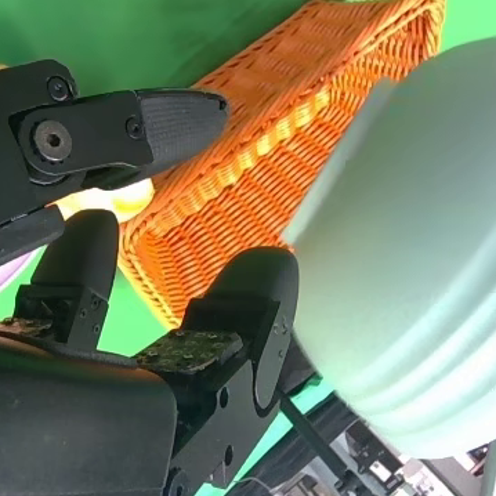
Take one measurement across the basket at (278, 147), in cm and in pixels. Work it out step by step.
Real size ≈ 26.1 cm
Edges: (134, 290), (370, 1)
Apparent size = √((370 − 134)² + (290 − 1)²) = 373 px
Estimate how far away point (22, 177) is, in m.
0.081
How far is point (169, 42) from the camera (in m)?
0.359
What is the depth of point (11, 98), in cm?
7.9
